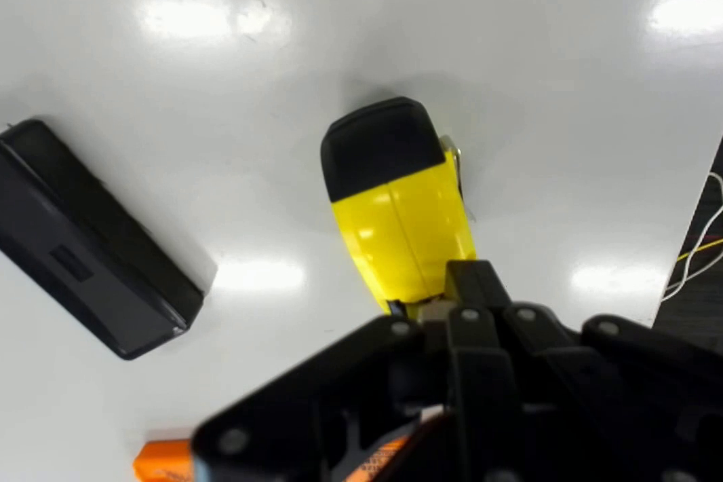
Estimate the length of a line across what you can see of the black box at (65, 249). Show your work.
True size ≈ 5.4 cm
Endpoints: (36, 282), (114, 197)
Size in the image = √((114 - 36)² + (282 - 197)²) = 115 px
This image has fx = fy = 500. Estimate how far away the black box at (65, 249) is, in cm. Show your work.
Depth = focal length · true size / size in the image = 500 · 5.4 / 115 = 23.5 cm
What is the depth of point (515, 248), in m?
0.26
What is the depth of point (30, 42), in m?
0.21
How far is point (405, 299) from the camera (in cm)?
18.8
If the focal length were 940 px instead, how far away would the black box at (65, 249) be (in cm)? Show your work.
Depth = focal length · true size / size in the image = 940 · 5.4 / 115 = 44.1 cm
